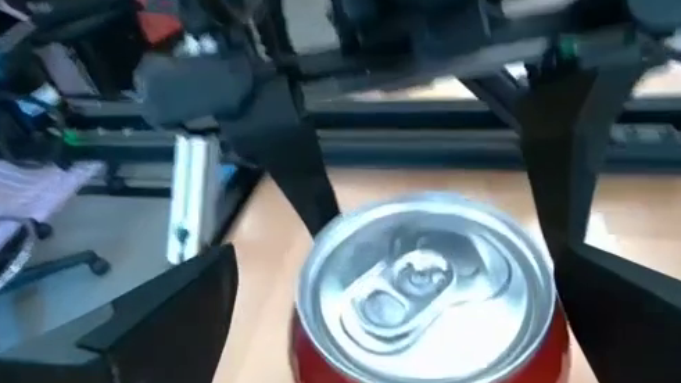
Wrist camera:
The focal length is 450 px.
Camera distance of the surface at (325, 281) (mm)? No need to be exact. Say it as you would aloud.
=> One hundred nine millimetres.
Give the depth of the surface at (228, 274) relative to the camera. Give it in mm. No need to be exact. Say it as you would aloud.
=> One hundred millimetres.
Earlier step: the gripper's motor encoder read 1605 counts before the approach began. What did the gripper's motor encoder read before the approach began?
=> 1605 counts
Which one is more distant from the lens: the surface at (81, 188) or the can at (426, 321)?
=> The surface at (81, 188).
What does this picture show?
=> A red drink can with a silver top sits between the black fingers of a gripper, above a light wood-coloured surface.
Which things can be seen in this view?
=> A drink can, black gripper fingers, a light wood-coloured surface, dark metal bars and a wheeled chair base.
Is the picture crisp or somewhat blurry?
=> Somewhat blurry
